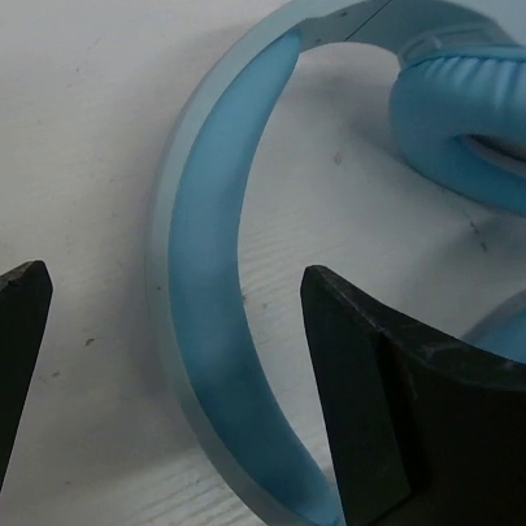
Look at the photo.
If a horizontal line swept up the image from its bottom edge, which would it touch first, the padded headband at pixel column 413, row 13 or the headphones at pixel column 503, row 104?
the headphones
To grab the headphones at pixel column 503, row 104 from the side while staying clear of the padded headband at pixel column 413, row 13, approach from its right or left side, camera's view?
right
Which of the padded headband at pixel column 413, row 13 or the headphones at pixel column 503, row 104 could be slid right, as the camera sees it, without getting any closer to the other?
the headphones
